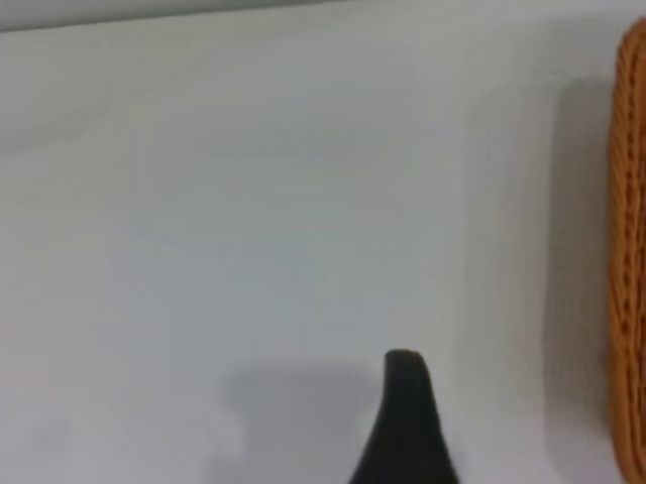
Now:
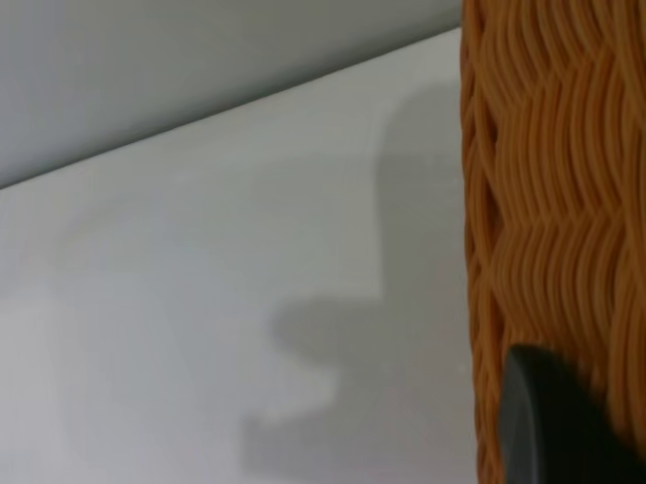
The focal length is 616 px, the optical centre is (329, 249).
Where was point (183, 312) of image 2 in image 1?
[323, 117]
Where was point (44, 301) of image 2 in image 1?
[229, 90]
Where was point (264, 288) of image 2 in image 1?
[382, 114]
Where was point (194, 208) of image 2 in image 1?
[343, 52]
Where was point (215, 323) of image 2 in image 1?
[344, 129]
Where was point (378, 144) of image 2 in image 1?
[481, 38]
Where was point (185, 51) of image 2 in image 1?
out of view
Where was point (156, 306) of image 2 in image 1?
[305, 109]
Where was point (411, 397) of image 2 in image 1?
[469, 203]
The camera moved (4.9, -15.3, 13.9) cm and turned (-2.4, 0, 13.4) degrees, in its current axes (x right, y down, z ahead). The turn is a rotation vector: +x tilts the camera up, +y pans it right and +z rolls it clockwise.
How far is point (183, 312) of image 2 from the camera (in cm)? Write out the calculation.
Same point in image 1: (323, 117)
Lens distortion: small
With the camera's turn undone = (323, 117) rotated by (2.4, 0, -13.4) degrees = (289, 95)
Parallax in y = 95 - 312 = -217 px
Pixels from centre = 95 - 249 = -154 px
Depth = (focal length × move down - pixels from centre × move ahead) / parallax = (616 × (-15.3) - (-154) × 13.9) / (-217) = (-9424.8 - (-2140.6)) / (-217) = -7284.2 / (-217) = 33.6 cm
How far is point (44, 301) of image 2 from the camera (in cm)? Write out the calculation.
Same point in image 1: (229, 90)
Lens distortion: small
With the camera's turn undone = (229, 90) rotated by (2.4, 0, -13.4) degrees = (190, 90)
Parallax in y = 90 - 301 = -211 px
Pixels from centre = 90 - 249 = -159 px
Depth = (focal length × move down - pixels from centre × move ahead) / parallax = (616 × (-15.3) - (-159) × 13.9) / (-211) = (-9424.8 - (-2210.1)) / (-211) = -7214.7 / (-211) = 34.2 cm
